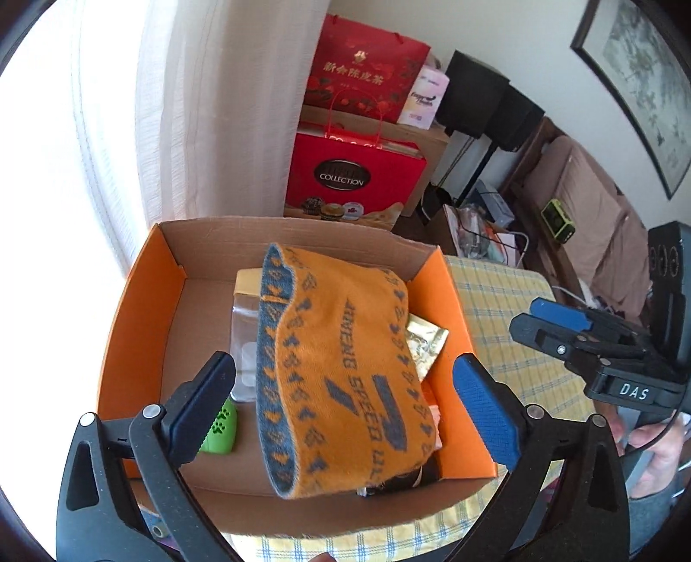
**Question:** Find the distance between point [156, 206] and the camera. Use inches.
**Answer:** 8.1

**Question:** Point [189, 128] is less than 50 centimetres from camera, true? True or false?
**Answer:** True

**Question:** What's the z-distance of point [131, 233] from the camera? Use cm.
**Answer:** 17.7

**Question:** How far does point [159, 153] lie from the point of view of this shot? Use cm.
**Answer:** 16.7

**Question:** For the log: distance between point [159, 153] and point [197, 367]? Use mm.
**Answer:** 206

